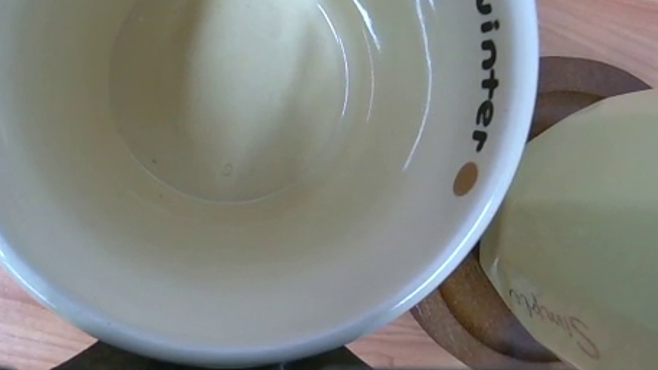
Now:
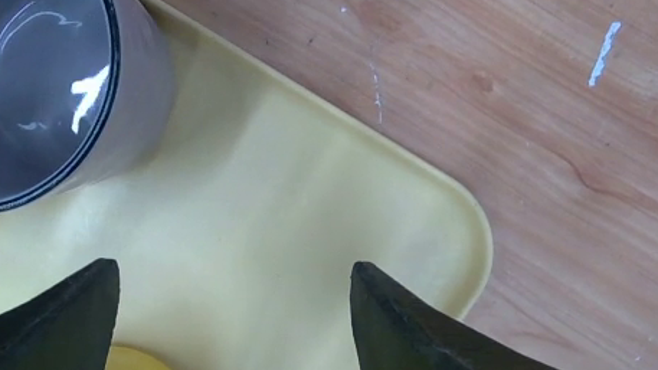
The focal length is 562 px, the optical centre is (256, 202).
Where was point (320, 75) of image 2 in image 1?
out of view
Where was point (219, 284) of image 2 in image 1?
out of view
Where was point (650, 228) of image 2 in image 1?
out of view
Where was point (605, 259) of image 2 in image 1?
out of view
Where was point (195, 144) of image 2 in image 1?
out of view
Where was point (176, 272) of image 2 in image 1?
out of view
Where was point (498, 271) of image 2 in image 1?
out of view
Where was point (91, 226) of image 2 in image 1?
out of view
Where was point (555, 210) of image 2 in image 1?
out of view
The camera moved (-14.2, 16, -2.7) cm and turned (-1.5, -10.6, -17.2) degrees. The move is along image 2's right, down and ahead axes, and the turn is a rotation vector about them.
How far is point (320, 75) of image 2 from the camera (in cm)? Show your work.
Match in image 1: out of view, so can't triangulate
Estimated depth: about 23.1 cm
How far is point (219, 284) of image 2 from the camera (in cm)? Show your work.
Match in image 1: out of view, so can't triangulate
Estimated depth: about 24.4 cm
